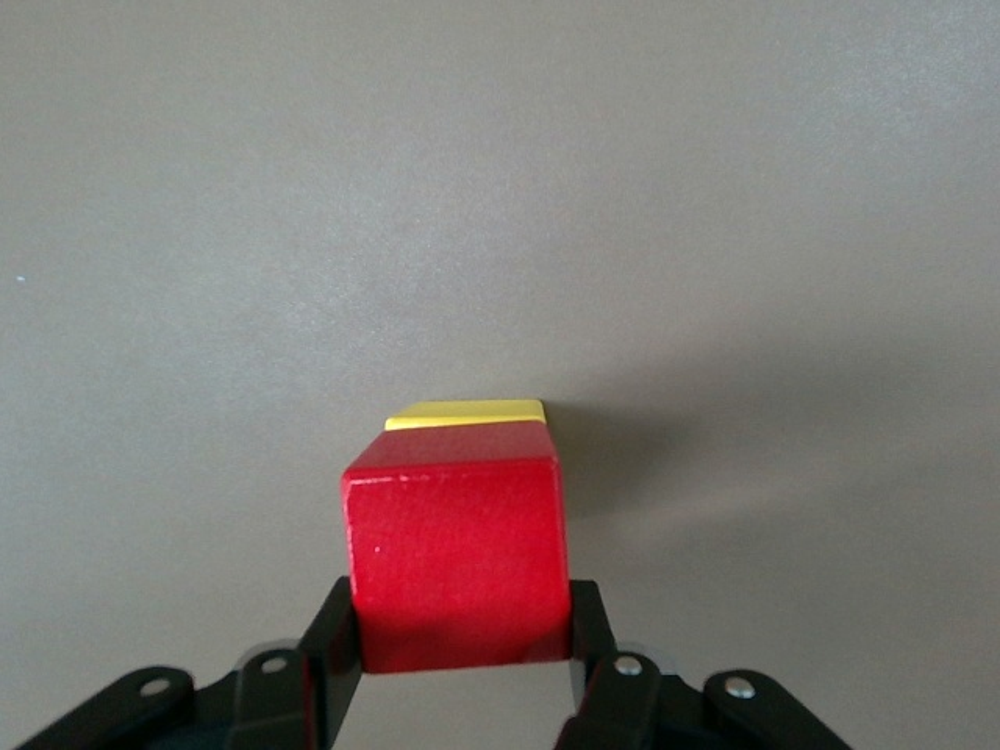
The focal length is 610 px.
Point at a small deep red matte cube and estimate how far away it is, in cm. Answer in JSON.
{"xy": [453, 508], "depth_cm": 13.2}
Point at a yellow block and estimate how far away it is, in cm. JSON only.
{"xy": [505, 410], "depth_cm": 20.6}
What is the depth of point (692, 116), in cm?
21.9
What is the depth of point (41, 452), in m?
0.245
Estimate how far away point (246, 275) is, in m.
0.234
